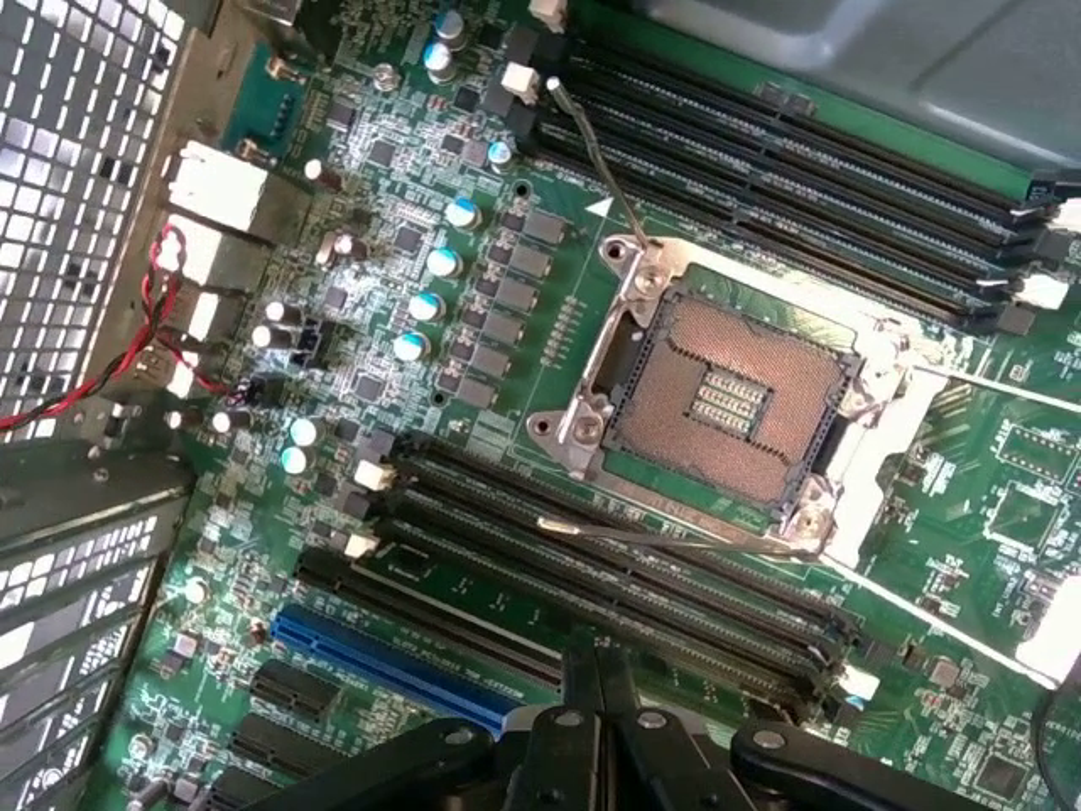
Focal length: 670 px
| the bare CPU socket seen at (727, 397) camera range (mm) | 197 |
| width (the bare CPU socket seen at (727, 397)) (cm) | 6 |
